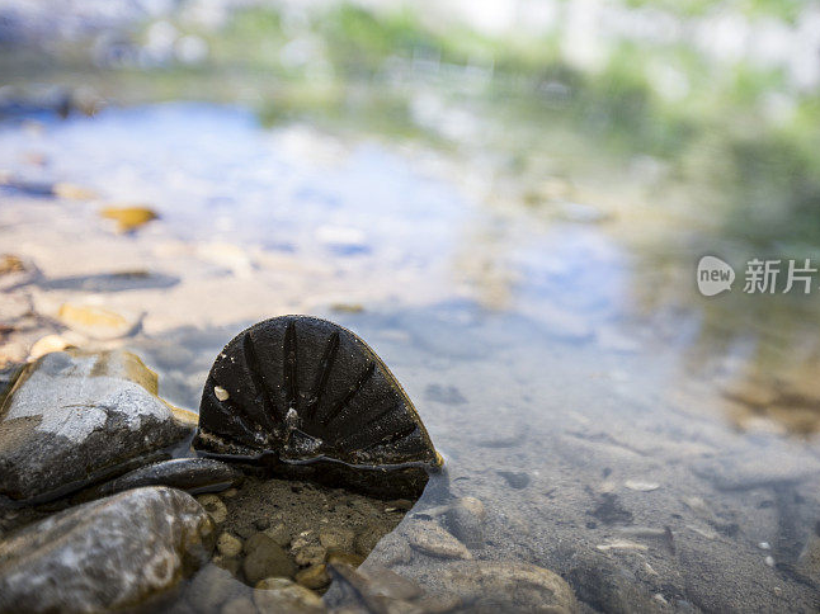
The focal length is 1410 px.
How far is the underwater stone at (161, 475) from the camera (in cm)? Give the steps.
Edges: (103, 484), (240, 482)
True size ≈ 4.2 cm
Apparent size = √((240 - 103)² + (484 - 482)²) = 137 px
Depth = focal length · true size / apparent size = 1410 · 4.2 / 137 = 43.2 cm
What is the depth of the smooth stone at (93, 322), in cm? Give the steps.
Edges: (56, 311), (139, 330)
True size ≈ 3.1 cm
Apparent size = √((139 - 56)² + (330 - 311)²) = 85 px
Depth = focal length · true size / apparent size = 1410 · 3.1 / 85 = 51.4 cm
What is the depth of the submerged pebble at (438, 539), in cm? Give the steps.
Edges: (406, 527), (471, 557)
True size ≈ 2.2 cm
Apparent size = √((471 - 406)² + (557 - 527)²) = 72 px
Depth = focal length · true size / apparent size = 1410 · 2.2 / 72 = 43.1 cm
